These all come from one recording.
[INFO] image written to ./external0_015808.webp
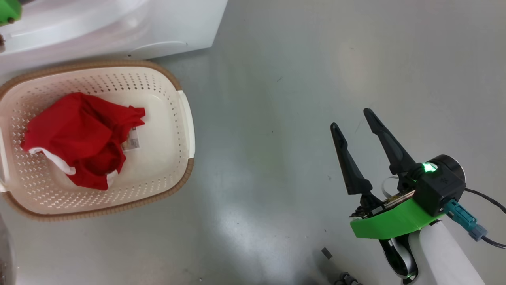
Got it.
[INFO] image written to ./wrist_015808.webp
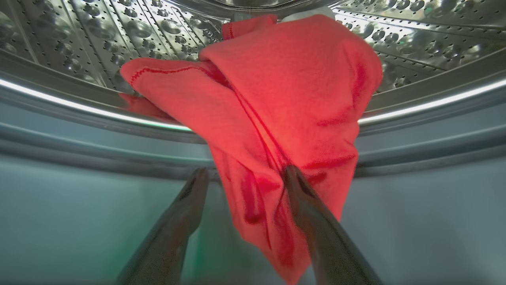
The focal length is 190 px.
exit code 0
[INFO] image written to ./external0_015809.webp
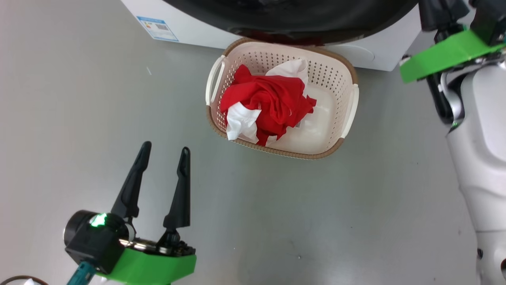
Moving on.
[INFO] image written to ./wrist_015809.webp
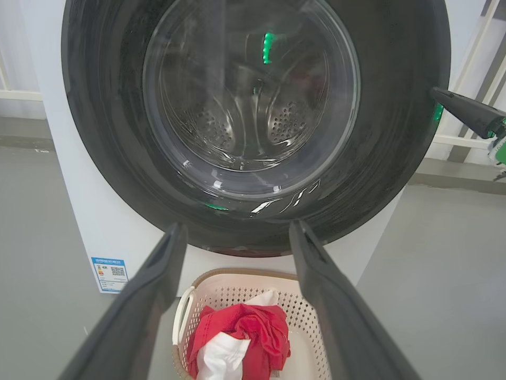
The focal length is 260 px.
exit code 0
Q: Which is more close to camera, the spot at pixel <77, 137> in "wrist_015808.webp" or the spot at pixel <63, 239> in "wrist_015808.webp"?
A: the spot at pixel <63, 239> in "wrist_015808.webp"
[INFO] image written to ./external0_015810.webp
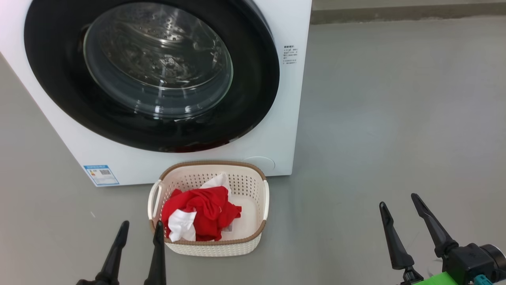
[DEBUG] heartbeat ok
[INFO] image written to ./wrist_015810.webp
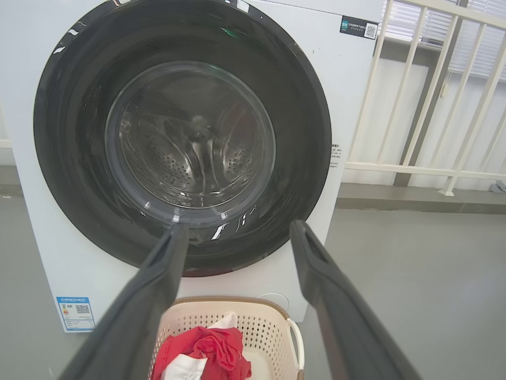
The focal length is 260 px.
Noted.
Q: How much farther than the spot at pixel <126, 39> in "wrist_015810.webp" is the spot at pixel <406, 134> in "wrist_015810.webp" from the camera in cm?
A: 124.0 centimetres
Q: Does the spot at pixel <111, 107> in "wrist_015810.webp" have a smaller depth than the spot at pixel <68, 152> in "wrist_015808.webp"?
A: no
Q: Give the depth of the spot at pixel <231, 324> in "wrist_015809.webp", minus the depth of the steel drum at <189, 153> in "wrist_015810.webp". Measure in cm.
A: -9.9 centimetres
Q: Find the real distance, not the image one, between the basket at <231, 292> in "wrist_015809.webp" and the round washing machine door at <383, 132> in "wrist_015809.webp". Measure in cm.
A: 41.4 centimetres
